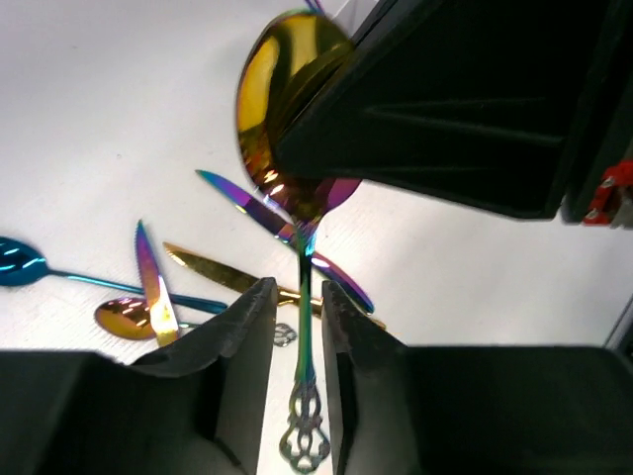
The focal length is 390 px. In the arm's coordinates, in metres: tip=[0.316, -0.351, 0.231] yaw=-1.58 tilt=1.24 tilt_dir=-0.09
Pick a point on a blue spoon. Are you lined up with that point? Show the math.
Blue spoon: at (23, 264)
Where the gripper would land if lowered vertically: (256, 341)
Gap right in the picture ≈ -0.197 m
Gap up in the picture ≈ 0.056 m
Picture right, in the arm's axes = (cos(yaw), sin(yaw)) = (cos(-1.58), sin(-1.58)) = (-0.009, -1.000)
Picture up, in the arm's axes = (-sin(yaw), cos(yaw)) = (1.000, -0.009)
Move = gap right * picture right + gap up * picture up = -0.197 * (-0.009, -1.000) + 0.056 * (1.000, -0.009) = (0.058, 0.196) m
New position = tip + move = (0.316, -0.351) + (0.058, 0.196) = (0.374, -0.155) m
Length of the move = sqrt(0.058^2 + 0.196^2) = 0.204 m
Lined up (within 0.02 m)? 0.204 >= 0.02, so no
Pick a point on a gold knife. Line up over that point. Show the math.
Gold knife: at (227, 276)
Where the gripper would land if lowered vertically: (256, 341)
Gap right in the picture ≈ -0.030 m
Gap up in the picture ≈ 0.056 m
Picture right, in the arm's axes = (cos(yaw), sin(yaw)) = (cos(-1.58), sin(-1.58)) = (-0.009, -1.000)
Picture up, in the arm's axes = (-sin(yaw), cos(yaw)) = (1.000, -0.009)
Move = gap right * picture right + gap up * picture up = -0.030 * (-0.009, -1.000) + 0.056 * (1.000, -0.009) = (0.056, 0.029) m
New position = tip + move = (0.316, -0.351) + (0.056, 0.029) = (0.372, -0.322) m
Length of the move = sqrt(0.056^2 + 0.029^2) = 0.063 m
Lined up to begin with (within 0.02 m)? 0.063 >= 0.02, so no
